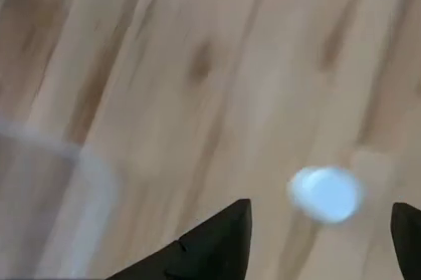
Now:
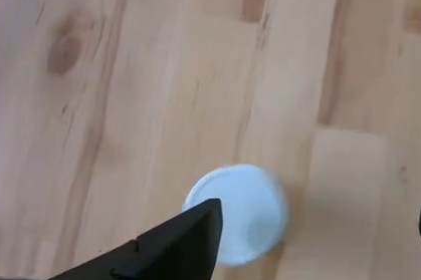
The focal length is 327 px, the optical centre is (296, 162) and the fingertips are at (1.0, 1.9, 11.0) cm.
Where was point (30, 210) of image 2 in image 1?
[171, 170]
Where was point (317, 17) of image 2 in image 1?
[365, 75]
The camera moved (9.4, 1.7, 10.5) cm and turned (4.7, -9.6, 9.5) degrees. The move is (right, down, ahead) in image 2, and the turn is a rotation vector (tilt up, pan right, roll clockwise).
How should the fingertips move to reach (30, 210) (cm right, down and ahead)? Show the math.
Match in image 1: (171, 170)
Lens distortion: small
With the camera's turn undone = (171, 170) rotated by (-4.7, 9.6, -9.5) degrees = (235, 211)
Parallax in x = 235 − 30 = 205 px
Pixels from centre = 235 − 296 = -61 px
Depth = (focal length × move right − pixels from centre × move ahead) ÷ parallax = (327 × 9.4 − (-61) × 10.5) ÷ 205 = (3073.8 − (-640.5)) ÷ 205 = 3714.3 ÷ 205 = 18.1 cm
Right of the camera ≈ -14.9 cm
Down from the camera ≈ 2.7 cm
Offset = (right, down, depth) − fingertips = (-14.9, 2.7, 18.1) − (1.0, 1.9, 11.0) = (-15.9, 0.8, 7.1) cm
Between the fingers? no
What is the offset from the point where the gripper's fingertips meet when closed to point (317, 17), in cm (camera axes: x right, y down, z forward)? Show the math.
Match in image 1: (365, 75)
Lens distortion: small
With the camera's turn undone = (365, 75) rotated by (-4.7, 9.6, -9.5) degrees = (409, 85)
Parallax in x = 409 − 317 = 92 px
Pixels from centre = 409 − 296 = 113 px
Depth = (focal length × move right − pixels from centre × move ahead) ÷ parallax = (327 × 9.4 − 113 × 10.5) ÷ 92 = (3073.8 − 1186.5) ÷ 92 = 1887.3 ÷ 92 = 20.5 cm
Right of the camera = (x − centre x) × depth ÷ focal length = (317 − 296) × 20.5 ÷ 327 = 1.3 cm
Down from the camera = (y − centre y) × depth ÷ focal length = (17 − 162) × 20.5 ÷ 327 = -9.1 cm
Offset = (right, down, depth) − fingertips = (1.3, -9.1, 20.5) − (1.0, 1.9, 11.0) = (0.3, -11.0, 9.5) cm
Between the fingers? no
